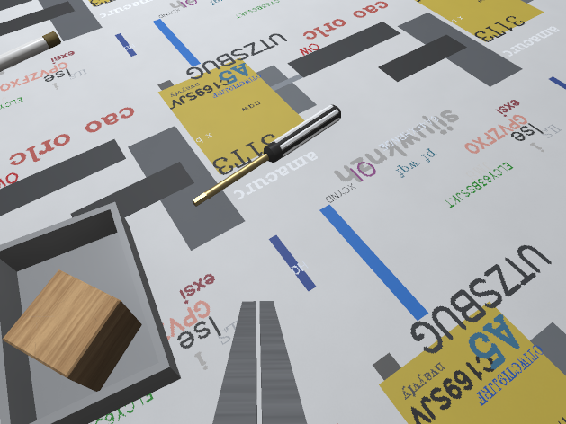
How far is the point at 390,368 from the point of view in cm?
21.8

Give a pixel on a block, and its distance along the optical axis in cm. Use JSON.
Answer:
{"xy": [75, 331], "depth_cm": 18.0}

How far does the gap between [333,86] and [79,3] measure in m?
0.305

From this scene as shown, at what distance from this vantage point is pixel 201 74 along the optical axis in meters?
0.354

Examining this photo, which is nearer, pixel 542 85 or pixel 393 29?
pixel 542 85

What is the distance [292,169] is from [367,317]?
0.389 feet

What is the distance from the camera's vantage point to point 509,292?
0.802 feet

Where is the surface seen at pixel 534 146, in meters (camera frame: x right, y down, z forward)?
(0.186, -0.049, 0.310)

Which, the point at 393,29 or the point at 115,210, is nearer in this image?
the point at 115,210

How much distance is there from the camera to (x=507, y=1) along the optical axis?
42.1cm

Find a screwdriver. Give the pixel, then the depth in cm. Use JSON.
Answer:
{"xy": [281, 147], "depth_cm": 28.7}

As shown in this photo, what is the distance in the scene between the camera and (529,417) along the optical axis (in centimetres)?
20.7

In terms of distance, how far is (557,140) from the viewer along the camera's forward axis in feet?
1.029

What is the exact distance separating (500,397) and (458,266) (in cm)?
7.4

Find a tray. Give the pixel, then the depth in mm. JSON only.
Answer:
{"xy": [100, 268], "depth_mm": 242}

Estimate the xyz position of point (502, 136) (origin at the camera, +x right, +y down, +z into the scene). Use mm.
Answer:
(167, -58, 315)

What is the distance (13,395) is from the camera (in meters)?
0.181

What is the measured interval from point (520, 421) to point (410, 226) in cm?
11.8

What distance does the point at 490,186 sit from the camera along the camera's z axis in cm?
28.8
